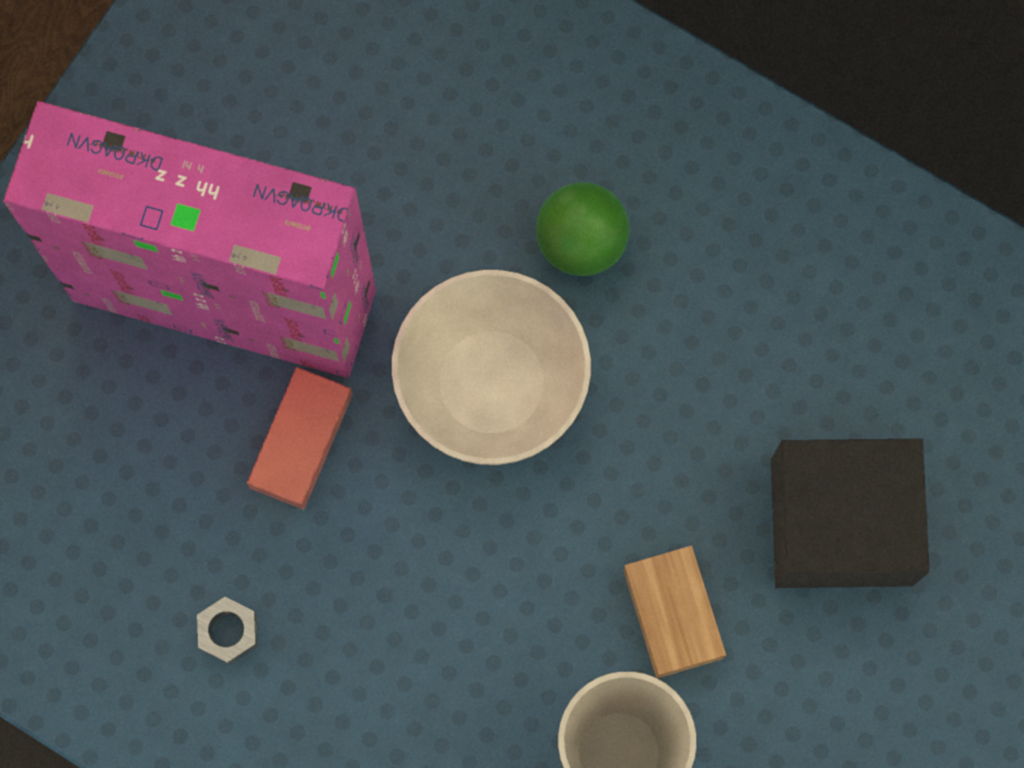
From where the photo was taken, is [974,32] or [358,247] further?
[974,32]

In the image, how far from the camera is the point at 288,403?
1398 mm

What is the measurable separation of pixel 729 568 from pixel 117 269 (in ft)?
1.27

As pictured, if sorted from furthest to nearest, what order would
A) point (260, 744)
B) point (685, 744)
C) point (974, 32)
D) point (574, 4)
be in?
point (974, 32)
point (574, 4)
point (260, 744)
point (685, 744)

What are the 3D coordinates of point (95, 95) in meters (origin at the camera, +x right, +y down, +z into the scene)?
(-0.250, -0.173, 1.458)

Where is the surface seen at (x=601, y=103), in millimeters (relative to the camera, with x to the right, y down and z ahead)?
(54, -168, 1458)

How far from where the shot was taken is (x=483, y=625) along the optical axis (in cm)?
139.0

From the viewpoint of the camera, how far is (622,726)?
1373 millimetres

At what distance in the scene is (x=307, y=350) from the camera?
4.518 feet

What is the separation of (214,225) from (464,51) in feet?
0.96

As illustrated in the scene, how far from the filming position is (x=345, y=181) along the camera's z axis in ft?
4.75

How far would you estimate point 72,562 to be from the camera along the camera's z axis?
4.583 feet

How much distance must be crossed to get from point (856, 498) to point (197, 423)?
1.253ft

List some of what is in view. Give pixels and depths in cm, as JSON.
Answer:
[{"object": "nut", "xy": [221, 611], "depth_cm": 137.4}, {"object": "bowl", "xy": [491, 367], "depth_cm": 141.8}]

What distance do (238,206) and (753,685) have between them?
1.342ft

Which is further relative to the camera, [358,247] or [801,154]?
[801,154]

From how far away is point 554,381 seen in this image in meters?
1.41

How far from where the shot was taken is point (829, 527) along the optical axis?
52.84 inches
